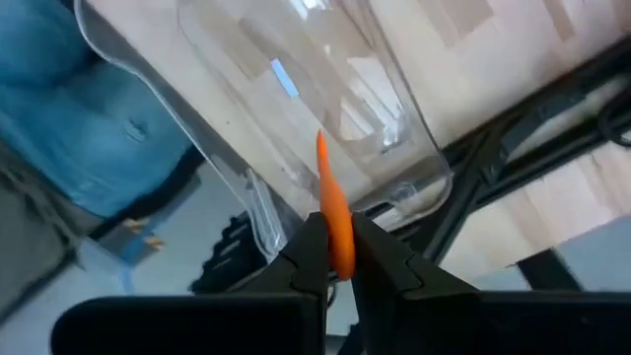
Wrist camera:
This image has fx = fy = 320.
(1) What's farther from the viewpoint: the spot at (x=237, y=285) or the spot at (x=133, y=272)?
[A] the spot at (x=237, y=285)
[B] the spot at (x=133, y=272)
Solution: B
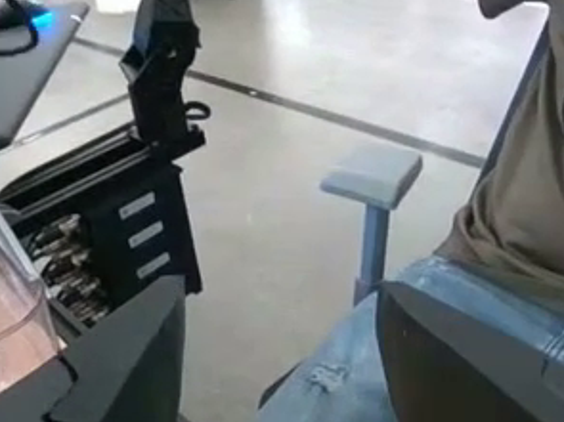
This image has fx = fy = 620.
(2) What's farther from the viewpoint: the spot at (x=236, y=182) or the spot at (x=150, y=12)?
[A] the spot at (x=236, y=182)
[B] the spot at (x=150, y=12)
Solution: A
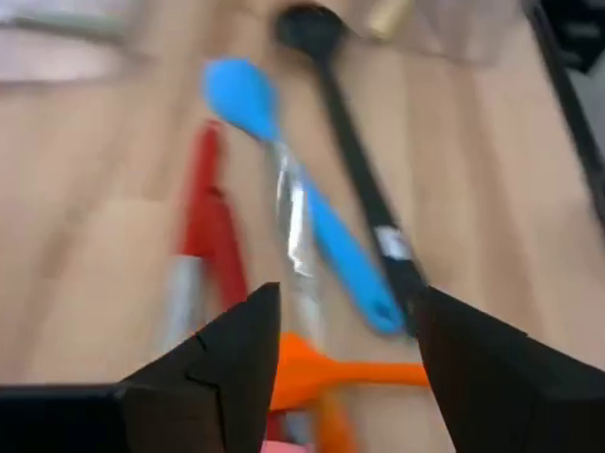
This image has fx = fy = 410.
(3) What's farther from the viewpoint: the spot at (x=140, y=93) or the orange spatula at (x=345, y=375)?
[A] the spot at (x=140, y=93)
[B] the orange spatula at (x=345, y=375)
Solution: A
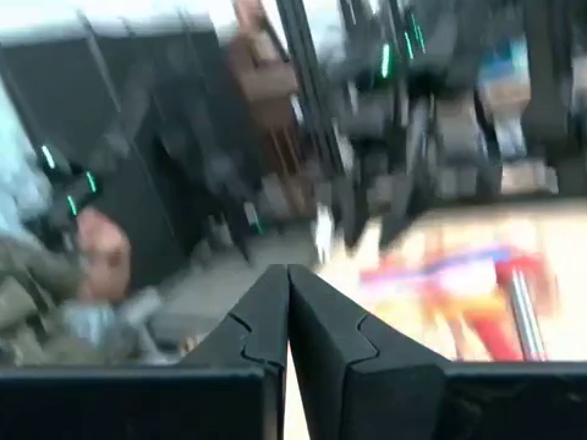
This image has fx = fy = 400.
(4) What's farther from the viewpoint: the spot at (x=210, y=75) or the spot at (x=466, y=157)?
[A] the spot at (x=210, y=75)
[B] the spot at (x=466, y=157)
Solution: A
